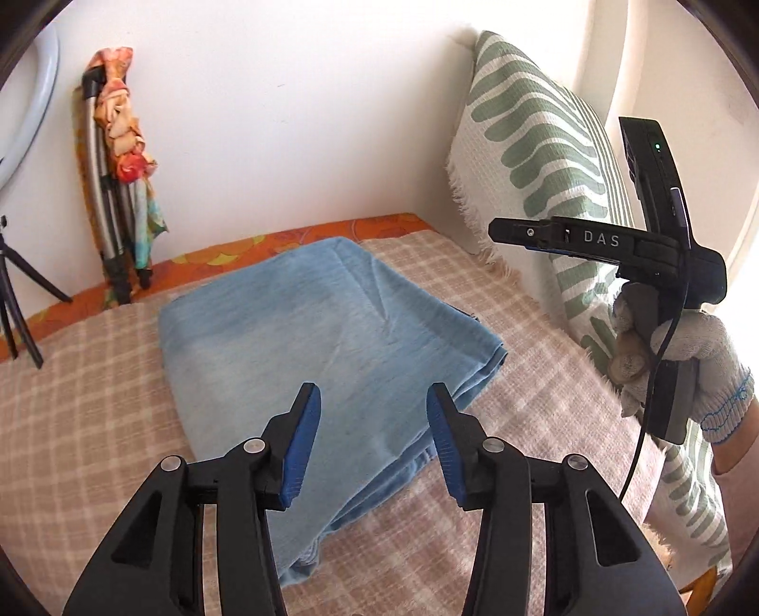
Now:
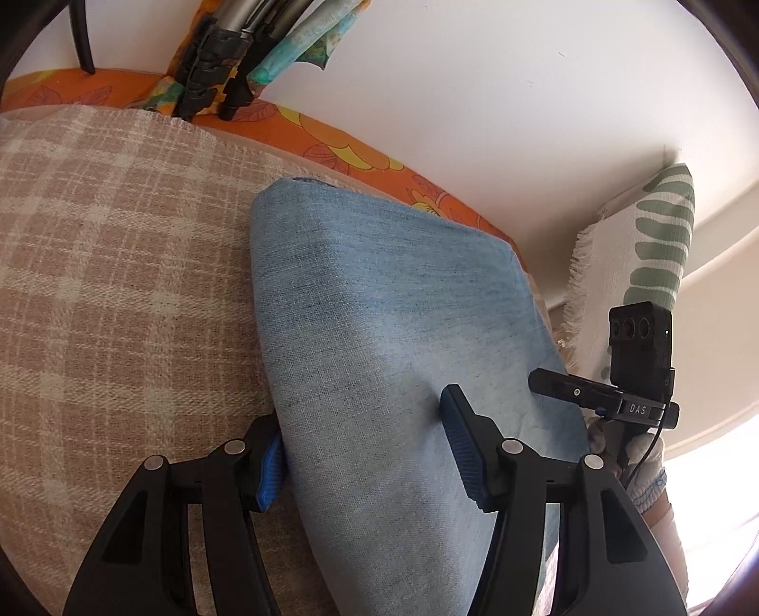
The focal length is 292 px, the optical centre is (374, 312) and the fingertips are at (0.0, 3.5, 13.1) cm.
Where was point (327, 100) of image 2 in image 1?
[191, 238]
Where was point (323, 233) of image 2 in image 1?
[176, 321]
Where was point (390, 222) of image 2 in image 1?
[221, 288]
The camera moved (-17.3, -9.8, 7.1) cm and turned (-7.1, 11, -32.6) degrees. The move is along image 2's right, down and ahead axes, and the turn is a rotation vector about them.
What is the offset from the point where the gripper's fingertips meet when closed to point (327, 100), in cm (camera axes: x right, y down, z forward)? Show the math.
Match in image 1: (191, 238)
Lens distortion: too large to triangulate
Depth by eye ≈ 21.6 cm
Right of the camera ≈ -4.4 cm
Down from the camera ≈ -19.8 cm
Offset = (right, down, depth) − fingertips = (-4.4, -19.8, 21.6) − (0.0, 3.5, 13.1) = (-4.4, -23.3, 8.5) cm
Would the fingertips close on that exact spot? no
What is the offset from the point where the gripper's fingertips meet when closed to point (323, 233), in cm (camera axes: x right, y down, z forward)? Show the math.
Match in image 1: (176, 321)
Lens distortion: too large to triangulate
Depth by eye ≈ 11.2 cm
Right of the camera = (x − centre x) × depth ÷ focal length = (323 − 374) × 11.2 ÷ 292 = -2.0 cm
Down from the camera = (y − centre y) × depth ÷ focal length = (233 − 312) × 11.2 ÷ 292 = -3.0 cm
Offset = (right, down, depth) − fingertips = (-2.0, -3.0, 11.2) − (0.0, 3.5, 13.1) = (-2.0, -6.5, -1.9) cm
Would the fingertips close on that exact spot? no
